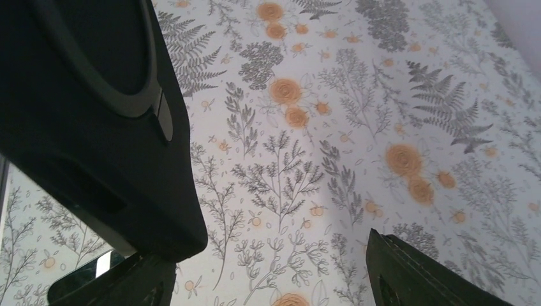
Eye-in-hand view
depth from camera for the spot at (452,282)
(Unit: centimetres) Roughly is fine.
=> I'd say 6 cm.
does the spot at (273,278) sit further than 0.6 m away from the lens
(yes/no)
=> No
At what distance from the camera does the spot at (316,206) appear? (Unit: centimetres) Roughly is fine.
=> Roughly 31 cm from the viewpoint.
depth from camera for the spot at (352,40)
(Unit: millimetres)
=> Roughly 407 mm.
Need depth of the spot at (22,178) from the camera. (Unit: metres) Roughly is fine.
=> 0.29 m.
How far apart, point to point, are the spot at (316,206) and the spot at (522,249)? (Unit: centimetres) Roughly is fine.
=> Just about 24 cm.
